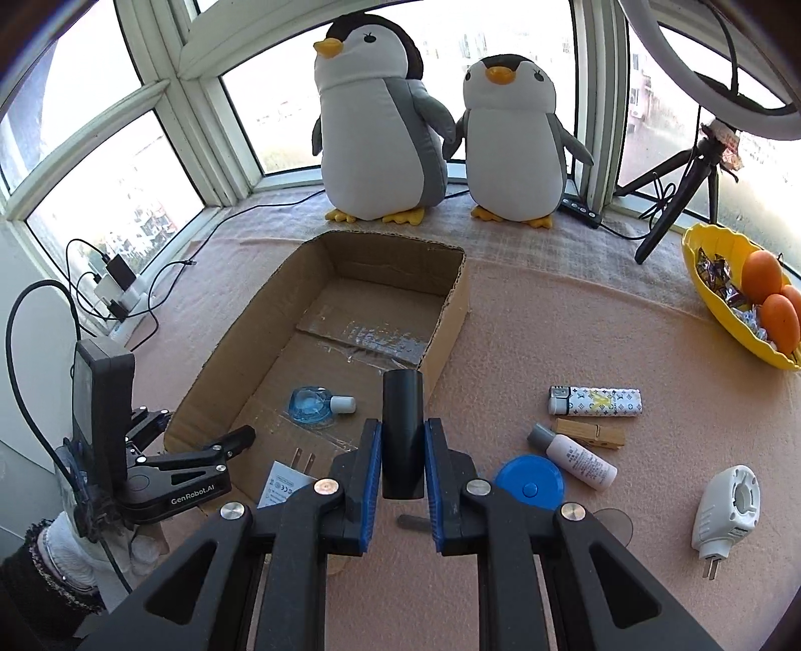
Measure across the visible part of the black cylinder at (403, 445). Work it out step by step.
Real size ≈ 5.1 cm
Edges: (403, 369), (403, 500)
Size in pixels = 500 - 369 = 131 px
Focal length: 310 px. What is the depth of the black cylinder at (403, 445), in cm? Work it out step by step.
Depth = focal length · real size / size in pixels = 310 · 5.1 / 131 = 12.1 cm
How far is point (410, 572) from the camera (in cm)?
16.6
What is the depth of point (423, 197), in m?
0.356
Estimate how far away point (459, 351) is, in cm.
25.5
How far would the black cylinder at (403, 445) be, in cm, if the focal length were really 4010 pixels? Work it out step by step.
Depth = focal length · real size / size in pixels = 4010 · 5.1 / 131 = 156.1 cm
